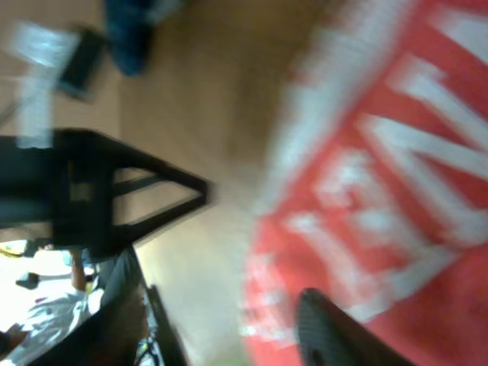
Query: Which way must you shift to be aligned with the lettered red cloth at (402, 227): left or right?
Result: right
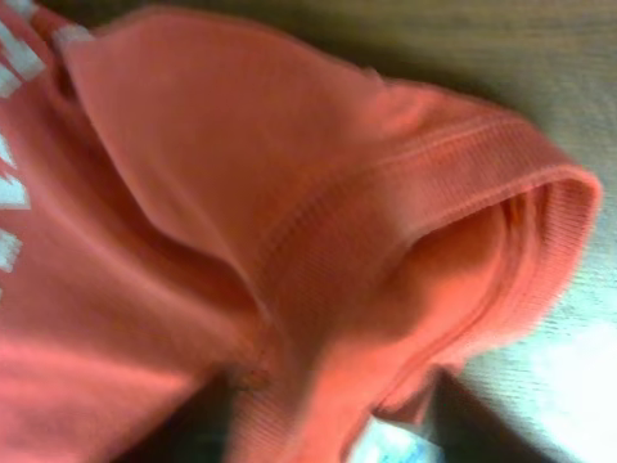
Query: Which way must you shift to be aligned with the lettered red cloth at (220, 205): left or right?
Result: left
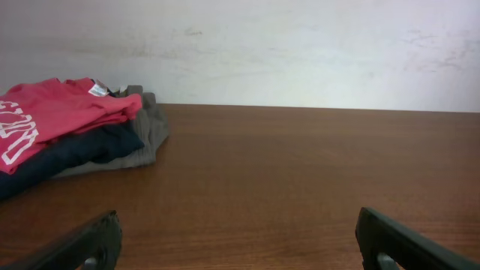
Query: Which way must you shift to be aligned with the black garment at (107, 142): left or right?
Result: left
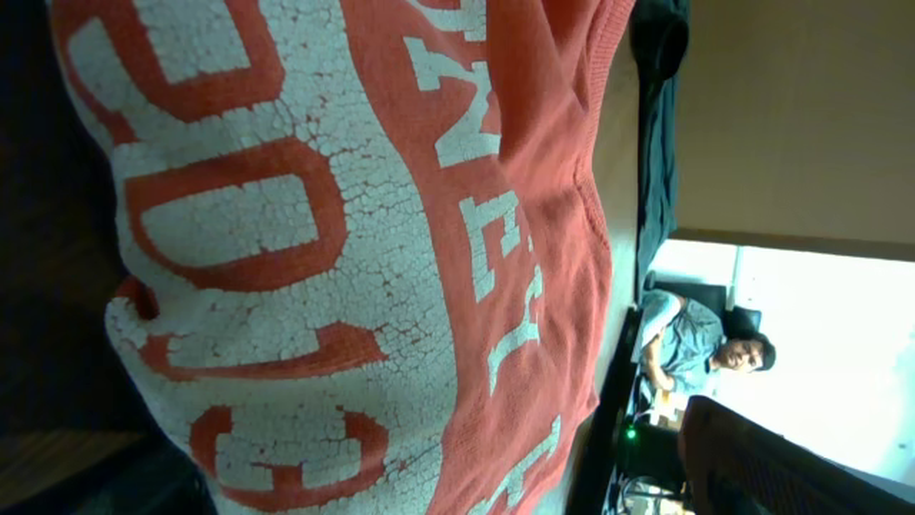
Query: Which way must you shift to be aligned with the shirt at (353, 319): left or right?
Result: left
